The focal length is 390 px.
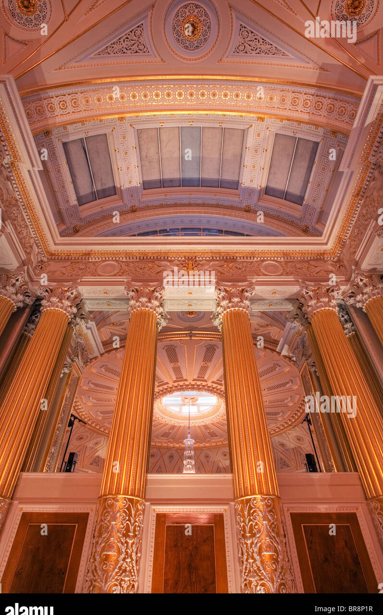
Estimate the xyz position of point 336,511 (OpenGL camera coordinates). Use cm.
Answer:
(214, -301, -578)

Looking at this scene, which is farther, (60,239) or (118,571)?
(60,239)

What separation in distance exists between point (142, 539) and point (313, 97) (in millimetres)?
9125

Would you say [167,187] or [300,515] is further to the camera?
[167,187]

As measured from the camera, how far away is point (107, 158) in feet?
32.1

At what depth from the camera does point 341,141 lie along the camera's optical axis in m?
8.97

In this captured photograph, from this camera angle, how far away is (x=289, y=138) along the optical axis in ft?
31.4

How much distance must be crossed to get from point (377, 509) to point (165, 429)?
1228cm

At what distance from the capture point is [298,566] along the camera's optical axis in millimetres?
5295

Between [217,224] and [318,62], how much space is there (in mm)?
4500

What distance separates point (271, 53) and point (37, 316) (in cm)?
759

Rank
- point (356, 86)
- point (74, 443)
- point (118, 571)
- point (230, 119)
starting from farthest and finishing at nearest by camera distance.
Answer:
point (74, 443)
point (230, 119)
point (356, 86)
point (118, 571)

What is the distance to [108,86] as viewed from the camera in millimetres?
8579

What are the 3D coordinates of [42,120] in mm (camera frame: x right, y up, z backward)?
(-3238, 4054, -8355)

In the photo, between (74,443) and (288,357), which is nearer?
(288,357)

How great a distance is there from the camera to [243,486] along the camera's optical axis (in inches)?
224

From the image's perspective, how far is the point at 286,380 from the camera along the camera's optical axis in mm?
14146

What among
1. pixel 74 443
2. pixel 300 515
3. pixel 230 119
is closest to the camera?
pixel 300 515

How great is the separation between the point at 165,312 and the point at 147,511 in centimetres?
410

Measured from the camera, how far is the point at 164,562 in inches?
207

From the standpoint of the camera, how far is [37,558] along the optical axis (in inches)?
209

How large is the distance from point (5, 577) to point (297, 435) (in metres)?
14.0

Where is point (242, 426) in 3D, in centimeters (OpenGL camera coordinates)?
(83, -195, -639)
